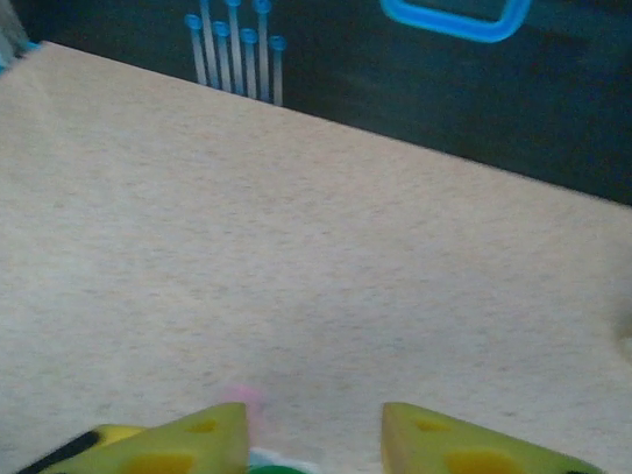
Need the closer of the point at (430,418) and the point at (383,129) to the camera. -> point at (430,418)
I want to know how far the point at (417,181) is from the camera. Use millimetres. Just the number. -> 527
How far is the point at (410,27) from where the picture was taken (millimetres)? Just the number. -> 463
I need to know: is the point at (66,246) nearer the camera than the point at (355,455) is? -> No.
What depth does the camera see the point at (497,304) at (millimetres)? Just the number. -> 436
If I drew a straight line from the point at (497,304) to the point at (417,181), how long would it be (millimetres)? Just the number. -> 168
